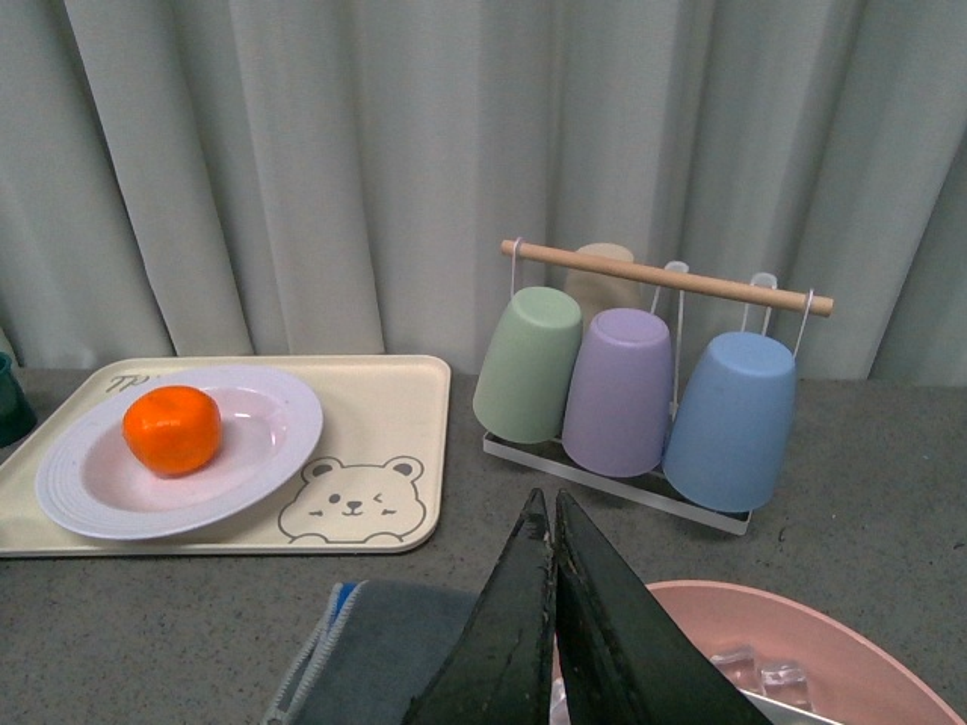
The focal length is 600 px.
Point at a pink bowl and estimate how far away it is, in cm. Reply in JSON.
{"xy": [861, 686], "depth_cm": 27.1}
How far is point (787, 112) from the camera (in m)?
0.51
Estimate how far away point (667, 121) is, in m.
0.52
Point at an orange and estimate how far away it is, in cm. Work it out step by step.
Location: (173, 423)
Edge pixels: (154, 389), (195, 470)
Size in the image = √((195 − 154)² + (470 − 389)²) = 91 px
Physical size ≈ 7.6 cm
Depth = focal length × physical size / size in the image = 600 × 7.6 / 91 = 50.1 cm
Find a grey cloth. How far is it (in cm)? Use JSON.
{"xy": [384, 635], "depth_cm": 36.9}
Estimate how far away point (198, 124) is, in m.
0.54
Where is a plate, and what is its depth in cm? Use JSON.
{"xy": [92, 487], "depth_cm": 47.2}
